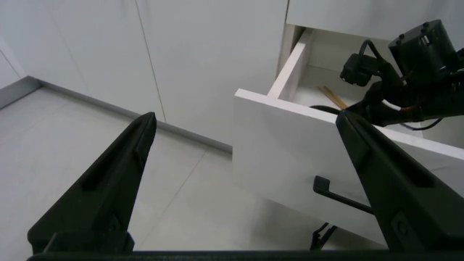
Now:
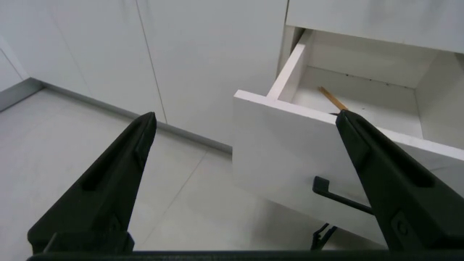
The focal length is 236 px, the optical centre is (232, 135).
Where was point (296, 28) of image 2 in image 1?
[296, 27]
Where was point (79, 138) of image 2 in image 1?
[78, 137]
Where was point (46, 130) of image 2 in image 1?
[45, 129]
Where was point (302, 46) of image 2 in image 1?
[302, 45]
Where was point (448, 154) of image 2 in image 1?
[449, 154]
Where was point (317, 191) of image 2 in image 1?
[317, 191]
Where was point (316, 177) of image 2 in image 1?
[316, 177]
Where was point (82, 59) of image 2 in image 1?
[80, 57]
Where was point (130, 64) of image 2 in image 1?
[129, 62]
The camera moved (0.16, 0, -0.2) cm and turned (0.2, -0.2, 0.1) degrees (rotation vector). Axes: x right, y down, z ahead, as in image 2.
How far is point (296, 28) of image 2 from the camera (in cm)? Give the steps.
Same point in image 1: (296, 27)
Lens distortion: small
Corrected for the turn = (296, 27) rotated by (-0.2, 0.2, -0.1) degrees = (297, 28)
Disparity in x = 297 - 296 = 1 px, too small to triangulate
Estimated depth ≈ 49.6 cm
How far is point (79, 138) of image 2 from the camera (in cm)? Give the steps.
Same point in image 1: (78, 137)
Lens distortion: small
Corrected for the turn = (78, 137) rotated by (-0.2, 0.2, -0.1) degrees = (79, 138)
Disparity in x = 79 - 79 = 0 px, too small to triangulate
Estimated depth ≈ 93.8 cm
